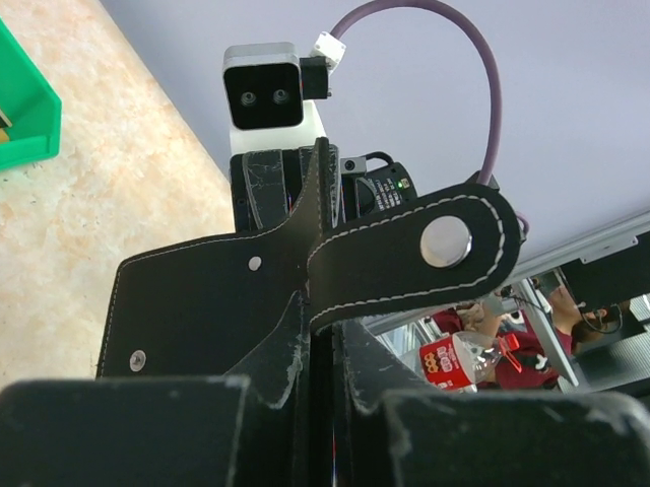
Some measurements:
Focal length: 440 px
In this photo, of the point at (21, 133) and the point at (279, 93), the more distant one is the point at (21, 133).
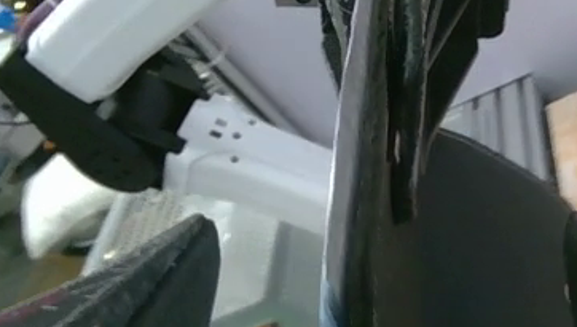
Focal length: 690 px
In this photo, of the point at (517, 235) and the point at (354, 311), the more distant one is the point at (517, 235).
